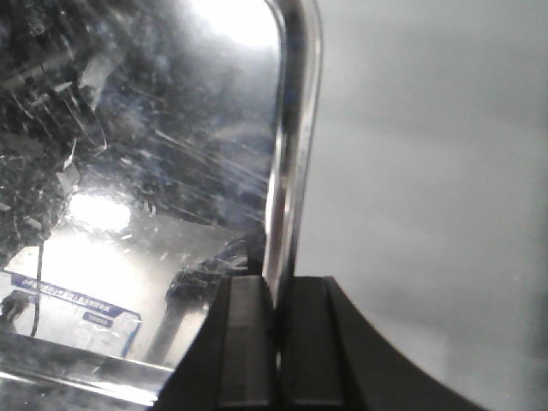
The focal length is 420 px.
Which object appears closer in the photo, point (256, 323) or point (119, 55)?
point (256, 323)

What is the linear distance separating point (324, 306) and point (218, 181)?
69 millimetres

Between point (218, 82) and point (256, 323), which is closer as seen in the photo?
point (256, 323)

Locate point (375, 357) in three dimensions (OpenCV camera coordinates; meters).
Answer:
(0.018, 0.030, 0.075)

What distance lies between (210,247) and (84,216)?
0.158 feet

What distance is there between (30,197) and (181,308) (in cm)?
7.2

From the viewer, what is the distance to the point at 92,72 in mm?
149

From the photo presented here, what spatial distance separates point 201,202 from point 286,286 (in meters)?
0.057

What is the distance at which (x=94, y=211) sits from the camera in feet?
0.514

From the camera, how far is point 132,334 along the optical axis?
166mm

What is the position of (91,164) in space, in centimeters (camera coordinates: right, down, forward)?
(-6.7, -1.0, 15.5)

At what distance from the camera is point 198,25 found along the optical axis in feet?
0.463

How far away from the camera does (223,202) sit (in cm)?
15.3

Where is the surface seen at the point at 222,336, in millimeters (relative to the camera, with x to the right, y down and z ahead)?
(-11, 30, 87)

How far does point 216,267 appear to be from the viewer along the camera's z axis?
0.513 feet

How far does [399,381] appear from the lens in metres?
0.068

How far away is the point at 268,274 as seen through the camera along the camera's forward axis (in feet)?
0.460

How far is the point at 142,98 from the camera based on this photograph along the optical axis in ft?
0.492

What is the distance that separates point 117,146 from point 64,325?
0.256 ft

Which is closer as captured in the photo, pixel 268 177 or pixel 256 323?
pixel 256 323
